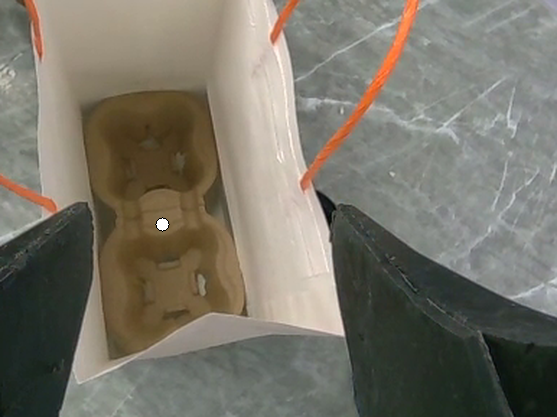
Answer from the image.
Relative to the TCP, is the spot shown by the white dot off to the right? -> No.
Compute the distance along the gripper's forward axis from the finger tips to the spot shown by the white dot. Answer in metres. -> 0.161 meters along the approach axis.
